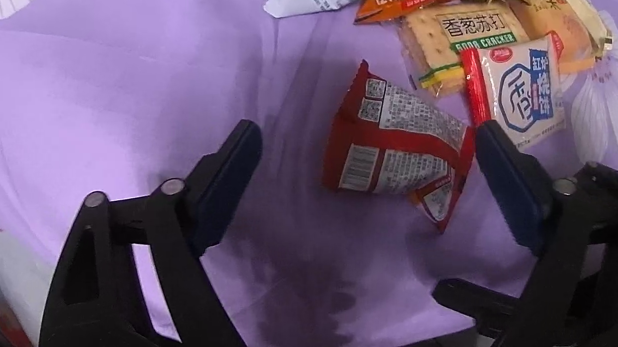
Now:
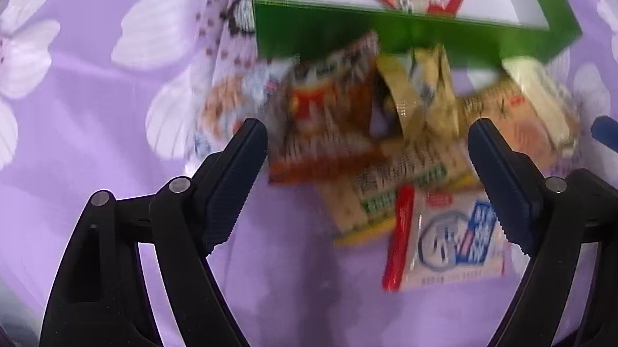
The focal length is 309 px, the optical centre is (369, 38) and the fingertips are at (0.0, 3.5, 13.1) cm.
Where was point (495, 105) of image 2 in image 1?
out of view
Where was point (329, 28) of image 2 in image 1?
out of view
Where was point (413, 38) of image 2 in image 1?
out of view
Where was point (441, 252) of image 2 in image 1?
[520, 111]
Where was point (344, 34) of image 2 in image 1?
out of view
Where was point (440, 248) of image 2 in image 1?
[518, 107]
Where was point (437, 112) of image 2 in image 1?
out of view
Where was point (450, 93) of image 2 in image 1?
out of view
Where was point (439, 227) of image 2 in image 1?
[510, 82]
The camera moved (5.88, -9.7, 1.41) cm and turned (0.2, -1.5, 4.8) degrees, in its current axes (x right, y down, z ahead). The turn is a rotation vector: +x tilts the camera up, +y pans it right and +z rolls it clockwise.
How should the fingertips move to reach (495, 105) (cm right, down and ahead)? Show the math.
Match in image 1: out of view, so can't triangulate
Depth ~ 21.5 cm
Right of the camera ~ 9.5 cm
Down from the camera ~ 5.0 cm
Offset = (right, down, depth) - fingertips = (9.5, 5.0, 21.5) - (0.0, 3.5, 13.1) = (9.5, 1.5, 8.4) cm
Would the fingertips close on that exact spot? no
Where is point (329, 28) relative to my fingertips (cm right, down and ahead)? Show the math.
Match in image 1: out of view, so can't triangulate
Depth ~ 18.9 cm
Right of the camera = (x - centre x) * depth / focal length = (329 - 369) * 18.9 / 309 = -2.4 cm
Down from the camera = (y - centre y) * depth / focal length = (28 - 38) * 18.9 / 309 = -0.6 cm
Offset = (right, down, depth) - fingertips = (-2.4, -0.6, 18.9) - (0.0, 3.5, 13.1) = (-2.4, -4.1, 5.8) cm
Would the fingertips close on that exact spot? no
